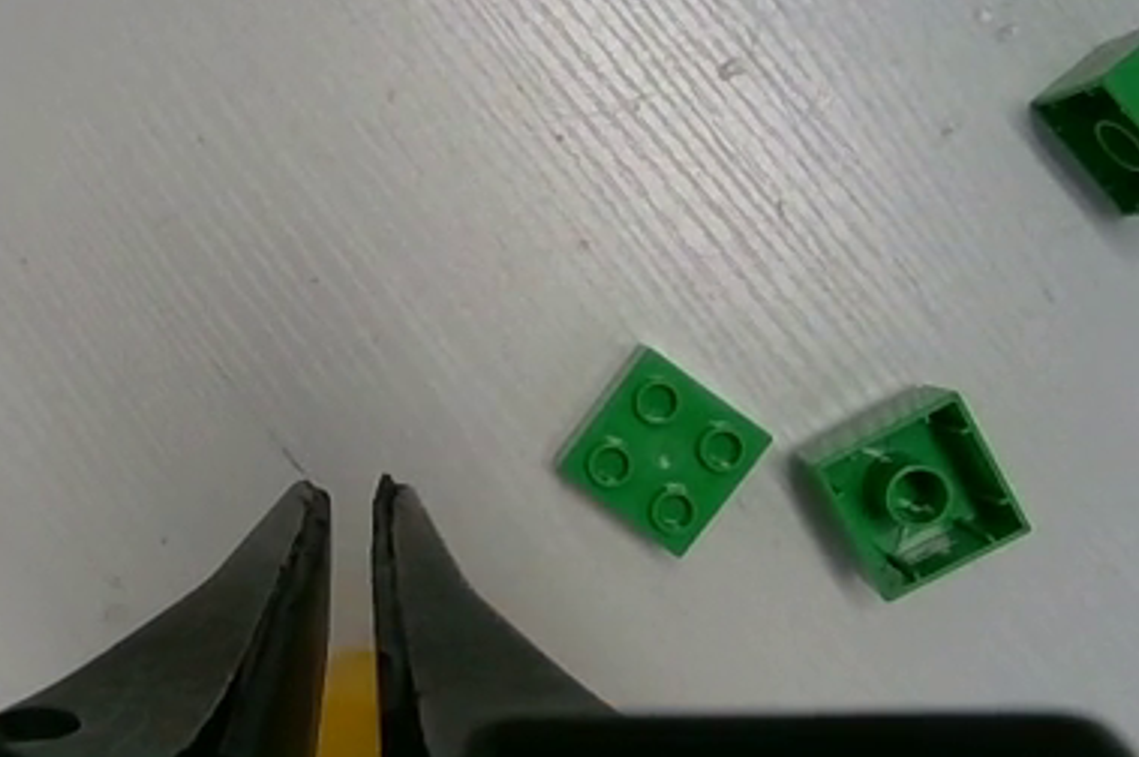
the green lego seen at (662, 452) aperture needed:
3.2 cm
distance from camera to the green lego seen at (662, 452):
24.0 cm
